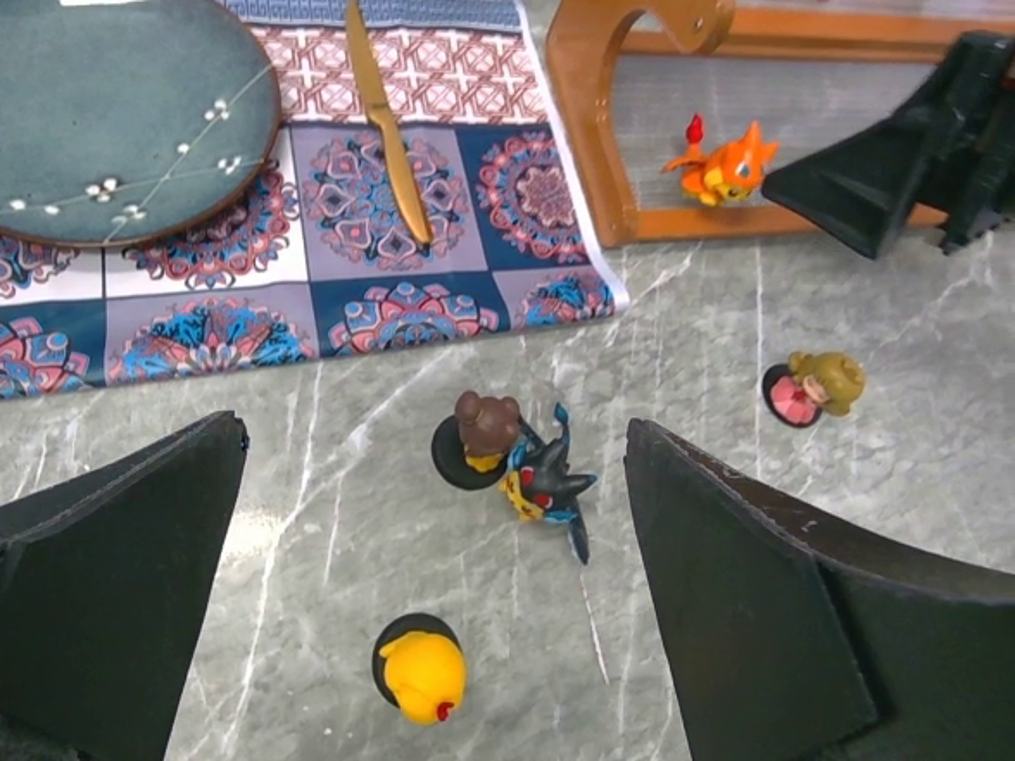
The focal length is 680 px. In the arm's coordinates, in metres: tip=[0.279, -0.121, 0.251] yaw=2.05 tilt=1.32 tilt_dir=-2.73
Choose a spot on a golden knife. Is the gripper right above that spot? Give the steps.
Golden knife: at (368, 78)
Where the gripper would land: (345, 565)
Error right in the image ≈ -0.012 m, after correcting for the viewing angle (in raw pixels, the point is right of the landing spot)
Error up in the image ≈ 0.331 m
Image right, in the arm's axes = (cos(yaw), sin(yaw)) = (cos(2.05), sin(2.05)) = (-0.461, 0.887)
Image up, in the arm's axes = (-sin(yaw), cos(yaw)) = (-0.887, -0.461)
Move = error right × image right + error up × image up = -0.012 × (-0.461, 0.887) + 0.331 × (-0.887, -0.461) = (-0.288, -0.163) m
New position = tip + move = (0.279, -0.121) + (-0.288, -0.163) = (-0.009, -0.284) m
Distance to move = √((-0.288)² + (-0.163)²) = 0.331 m
Lined up (within 0.02 m)? 0.331 ≥ 0.02, so no
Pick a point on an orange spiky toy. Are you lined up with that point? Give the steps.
Orange spiky toy: at (725, 175)
Where the gripper would land: (345, 565)
Error right in the image ≈ 0.216 m
Error up in the image ≈ 0.240 m
Image right, in the arm's axes = (cos(yaw), sin(yaw)) = (cos(2.05), sin(2.05)) = (-0.461, 0.887)
Image up, in the arm's axes = (-sin(yaw), cos(yaw)) = (-0.887, -0.461)
Move = error right × image right + error up × image up = 0.216 × (-0.461, 0.887) + 0.240 × (-0.887, -0.461) = (-0.312, 0.081) m
New position = tip + move = (0.279, -0.121) + (-0.312, 0.081) = (-0.033, -0.040) m
Distance to move = √((-0.312)² + 0.081²) = 0.322 m
Lined up (within 0.02 m)? 0.322 ≥ 0.02, so no
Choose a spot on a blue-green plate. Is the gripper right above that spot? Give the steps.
Blue-green plate: at (95, 104)
Where the gripper would land: (345, 565)
Error right in the image ≈ -0.178 m
Error up in the image ≈ 0.266 m
Image right, in the arm's axes = (cos(yaw), sin(yaw)) = (cos(2.05), sin(2.05)) = (-0.461, 0.887)
Image up, in the arm's axes = (-sin(yaw), cos(yaw)) = (-0.887, -0.461)
Move = error right × image right + error up × image up = -0.178 × (-0.461, 0.887) + 0.266 × (-0.887, -0.461) = (-0.154, -0.281) m
New position = tip + move = (0.279, -0.121) + (-0.154, -0.281) = (0.125, -0.402) m
Distance to move = √((-0.154)² + (-0.281)²) = 0.320 m
Lined up (within 0.02 m)? 0.320 ≥ 0.02, so no
